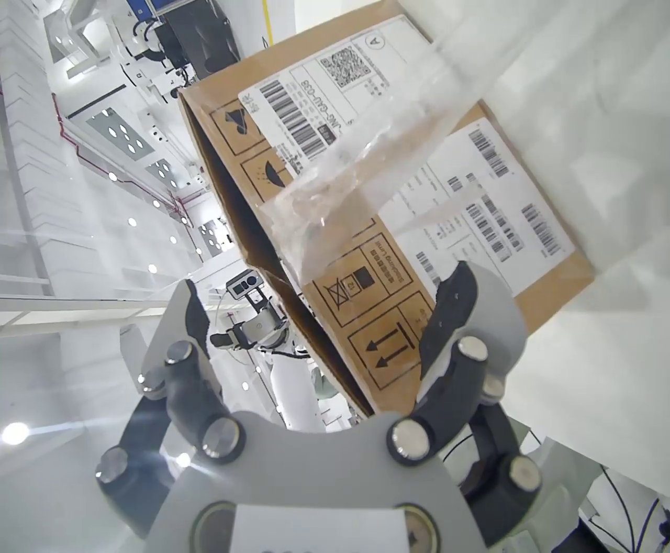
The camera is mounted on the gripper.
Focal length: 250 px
What distance separates point (358, 79) from the camera? Roughly is fine. -> 15 centimeters
Work out how far point (535, 148) is from the camera's viewpoint. Roughly is fine. -> 13 centimeters
Distance, point (535, 148) to point (358, 79)? Roughly is fine. -> 11 centimeters
